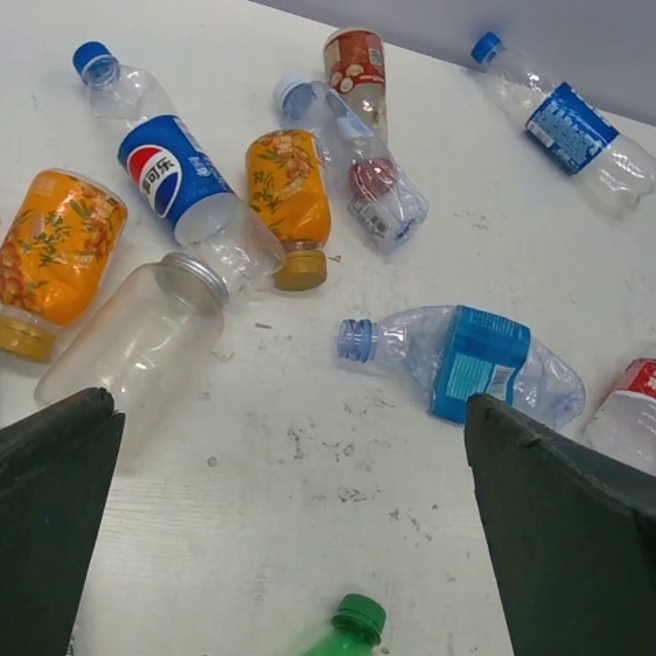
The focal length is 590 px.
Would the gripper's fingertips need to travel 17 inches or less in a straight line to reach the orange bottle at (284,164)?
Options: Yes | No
Yes
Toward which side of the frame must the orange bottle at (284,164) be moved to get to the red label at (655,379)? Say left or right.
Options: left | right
right
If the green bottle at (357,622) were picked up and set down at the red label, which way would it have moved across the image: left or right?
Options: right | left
right
